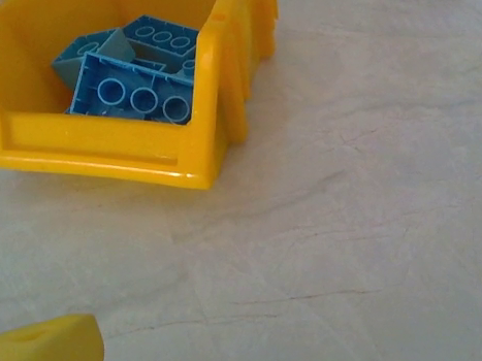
> How far forward, along the gripper's axis, is the yellow bin at [105, 154] from the tips of the jaws? A rough figure will do.
Close to 11 centimetres.
> Which way is the yellow bin at [105, 154] from the gripper, left or right?
Left, as far as I can tell.
